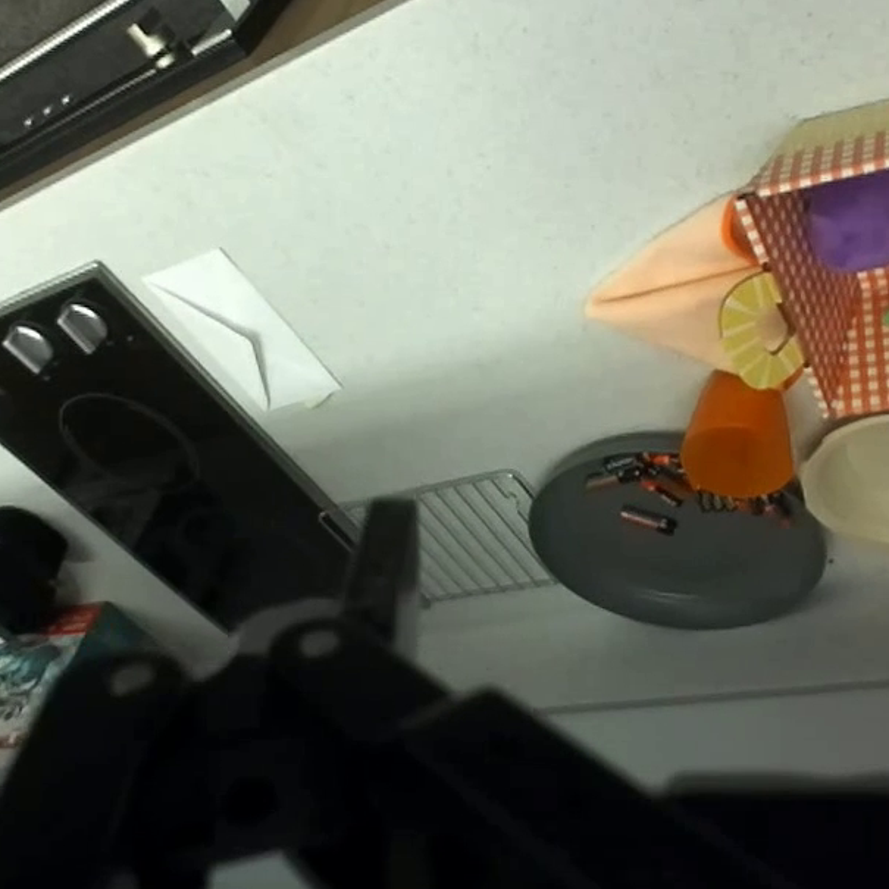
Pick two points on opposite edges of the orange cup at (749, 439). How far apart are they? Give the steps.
Actual span ~ 7.4 cm
Edges: (690, 426), (790, 449)
Apparent span = sqrt((790 - 690)**2 + (449 - 426)**2) = 103 px
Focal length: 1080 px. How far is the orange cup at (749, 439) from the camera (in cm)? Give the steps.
Distance = focal length * actual span / apparent span = 1080 * 7.4 / 103 = 77.6 cm
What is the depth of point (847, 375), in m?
0.690
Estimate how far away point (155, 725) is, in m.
0.102
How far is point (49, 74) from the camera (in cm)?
111.7
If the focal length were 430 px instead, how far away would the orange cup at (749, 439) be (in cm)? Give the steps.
Distance = focal length * actual span / apparent span = 430 * 7.4 / 103 = 30.9 cm
